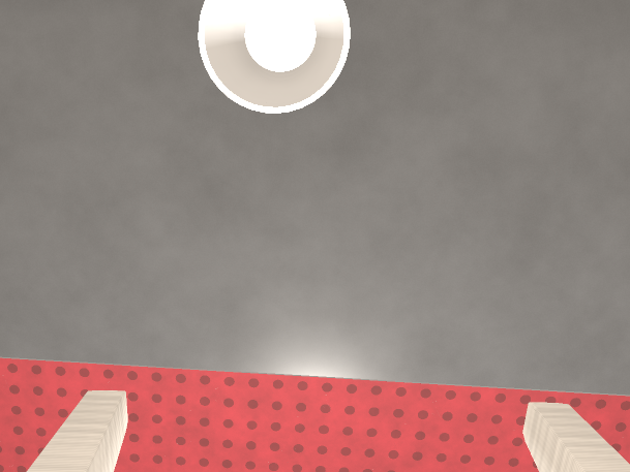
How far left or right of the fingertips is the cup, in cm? Left: 1.1 centimetres
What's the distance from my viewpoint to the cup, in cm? 42.8 centimetres
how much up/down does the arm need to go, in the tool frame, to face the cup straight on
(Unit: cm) Up: 3.3 centimetres
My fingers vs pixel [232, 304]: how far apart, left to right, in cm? Left: 4.2 centimetres
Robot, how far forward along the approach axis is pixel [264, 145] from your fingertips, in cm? 35.0 centimetres
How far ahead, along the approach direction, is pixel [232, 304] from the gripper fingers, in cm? 34.4 centimetres
